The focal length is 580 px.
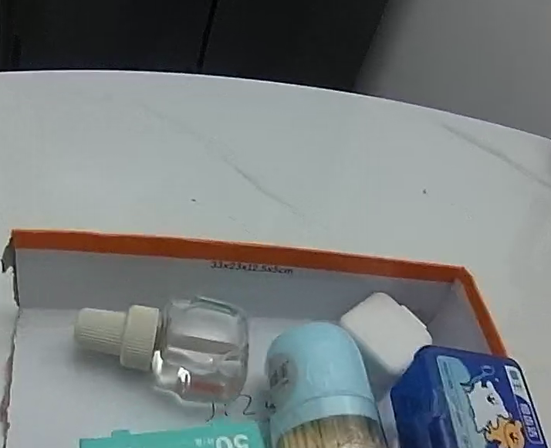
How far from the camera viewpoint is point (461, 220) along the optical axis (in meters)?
0.434

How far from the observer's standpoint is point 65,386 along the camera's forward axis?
0.767 feet

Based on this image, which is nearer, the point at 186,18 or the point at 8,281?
the point at 8,281

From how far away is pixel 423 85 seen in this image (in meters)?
1.305

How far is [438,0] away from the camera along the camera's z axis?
122.4cm

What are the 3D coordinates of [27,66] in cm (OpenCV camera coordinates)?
(-53.7, -37.4, 117.3)

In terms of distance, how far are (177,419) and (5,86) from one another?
30.8 cm

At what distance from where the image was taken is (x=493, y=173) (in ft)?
1.686

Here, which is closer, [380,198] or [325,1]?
[380,198]

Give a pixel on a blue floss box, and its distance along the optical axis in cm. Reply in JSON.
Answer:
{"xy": [482, 431], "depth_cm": 20.8}

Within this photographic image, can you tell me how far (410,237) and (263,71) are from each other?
41.50 inches

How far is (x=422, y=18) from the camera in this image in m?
1.288

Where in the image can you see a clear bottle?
[197, 347]

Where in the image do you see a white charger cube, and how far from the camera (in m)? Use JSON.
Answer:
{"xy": [386, 327], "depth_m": 0.275}

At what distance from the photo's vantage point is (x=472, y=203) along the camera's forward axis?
458mm

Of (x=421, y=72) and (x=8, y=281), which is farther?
(x=421, y=72)

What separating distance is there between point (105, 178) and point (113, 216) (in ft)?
0.118

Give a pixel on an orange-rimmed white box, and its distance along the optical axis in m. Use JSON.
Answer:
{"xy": [241, 253], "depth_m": 0.265}

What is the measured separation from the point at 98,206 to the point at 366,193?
192 mm

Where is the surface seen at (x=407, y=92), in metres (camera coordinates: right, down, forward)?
(0.318, -0.327, 1.353)

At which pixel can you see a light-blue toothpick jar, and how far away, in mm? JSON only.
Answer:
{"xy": [324, 408], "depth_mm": 212}

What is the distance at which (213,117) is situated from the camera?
0.439 m
